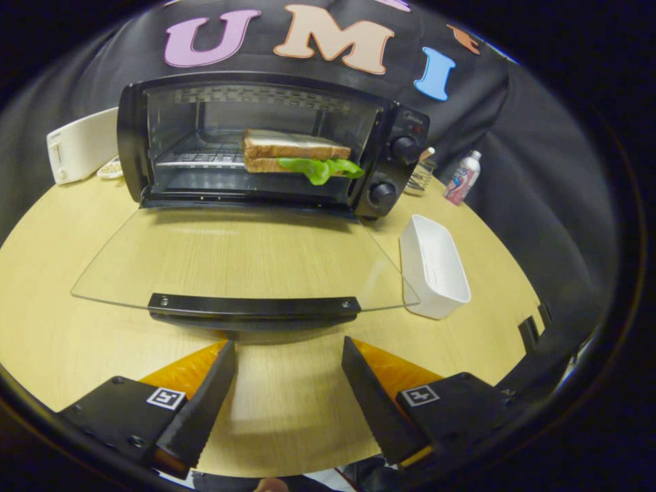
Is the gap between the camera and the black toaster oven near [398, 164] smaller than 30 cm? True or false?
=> True
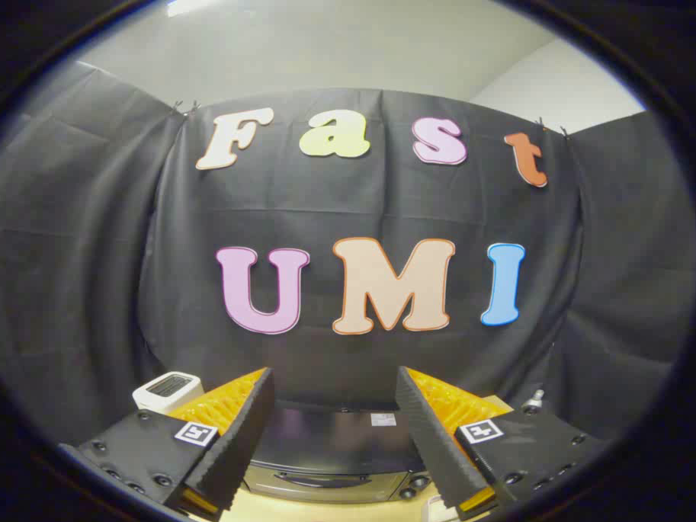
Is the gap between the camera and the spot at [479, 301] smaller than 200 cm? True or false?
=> True
